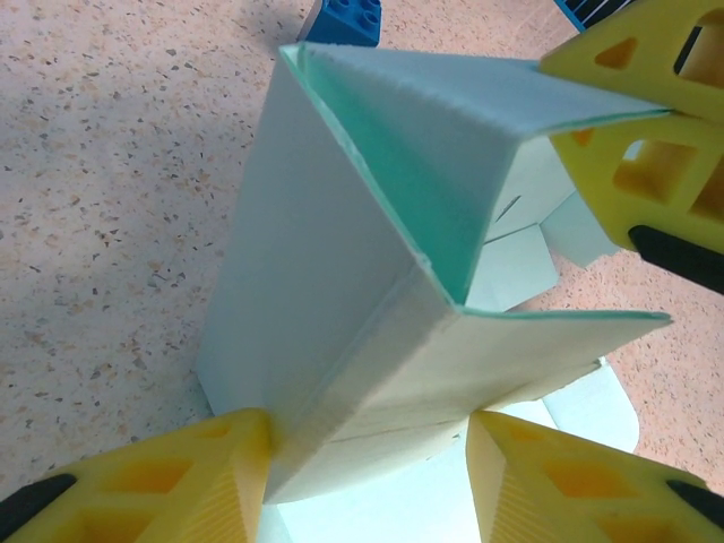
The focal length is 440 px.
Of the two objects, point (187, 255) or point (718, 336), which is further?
point (718, 336)

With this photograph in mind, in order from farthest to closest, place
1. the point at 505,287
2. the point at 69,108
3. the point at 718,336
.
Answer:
1. the point at 718,336
2. the point at 505,287
3. the point at 69,108

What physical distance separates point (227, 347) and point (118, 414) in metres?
0.051

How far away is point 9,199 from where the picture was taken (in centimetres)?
13.8

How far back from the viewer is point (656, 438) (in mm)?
258

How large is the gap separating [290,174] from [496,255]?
0.626 ft

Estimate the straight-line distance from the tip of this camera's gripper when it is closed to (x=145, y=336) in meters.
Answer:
0.087

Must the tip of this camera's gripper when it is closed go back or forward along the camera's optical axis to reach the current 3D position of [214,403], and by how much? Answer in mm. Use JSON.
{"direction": "forward", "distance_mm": 35}

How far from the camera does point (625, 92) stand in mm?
77

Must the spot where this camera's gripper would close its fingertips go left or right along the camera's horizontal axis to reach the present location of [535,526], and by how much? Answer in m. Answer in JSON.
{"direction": "right", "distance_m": 0.022}

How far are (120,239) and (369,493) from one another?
124 millimetres

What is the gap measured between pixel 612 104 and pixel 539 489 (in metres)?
0.056

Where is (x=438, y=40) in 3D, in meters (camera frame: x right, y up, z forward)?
(0.057, 0.172, 0.327)

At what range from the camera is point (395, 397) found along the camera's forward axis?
6.9cm

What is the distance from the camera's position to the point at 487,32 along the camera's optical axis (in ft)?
1.245

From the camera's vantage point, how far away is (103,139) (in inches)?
6.38

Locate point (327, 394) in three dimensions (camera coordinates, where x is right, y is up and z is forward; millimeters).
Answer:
(-6, -20, 71)

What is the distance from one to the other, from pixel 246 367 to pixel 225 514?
3.6 centimetres

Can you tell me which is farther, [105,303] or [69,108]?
[69,108]

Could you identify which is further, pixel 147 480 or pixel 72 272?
pixel 72 272

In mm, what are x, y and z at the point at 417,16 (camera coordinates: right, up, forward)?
(42, 191, 328)

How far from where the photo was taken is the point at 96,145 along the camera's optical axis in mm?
160

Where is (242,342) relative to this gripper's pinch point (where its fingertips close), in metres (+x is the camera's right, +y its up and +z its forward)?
(-0.028, 0.018, 0.005)

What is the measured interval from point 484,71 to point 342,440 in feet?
0.226

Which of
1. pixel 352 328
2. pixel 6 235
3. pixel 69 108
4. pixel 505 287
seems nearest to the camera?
pixel 352 328

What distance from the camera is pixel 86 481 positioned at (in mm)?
62

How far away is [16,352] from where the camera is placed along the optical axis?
12.3cm
